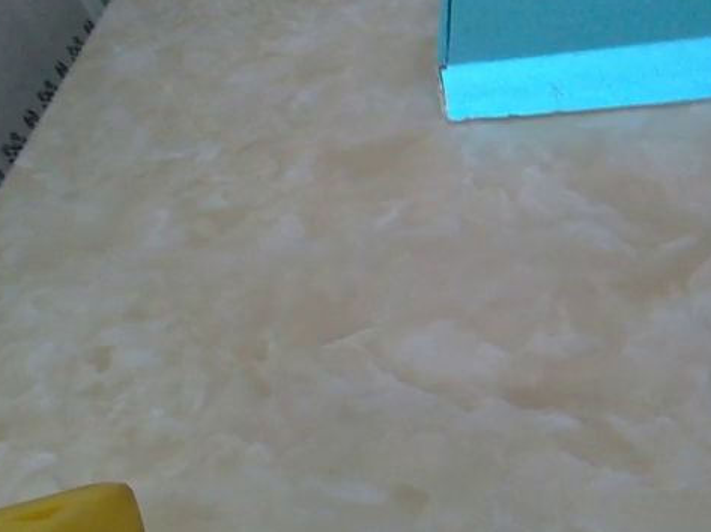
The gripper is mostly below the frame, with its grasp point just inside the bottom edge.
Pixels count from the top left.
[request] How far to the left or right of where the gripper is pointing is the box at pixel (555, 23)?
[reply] Right: 56 millimeters
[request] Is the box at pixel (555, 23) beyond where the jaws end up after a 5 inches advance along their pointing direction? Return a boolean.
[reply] True
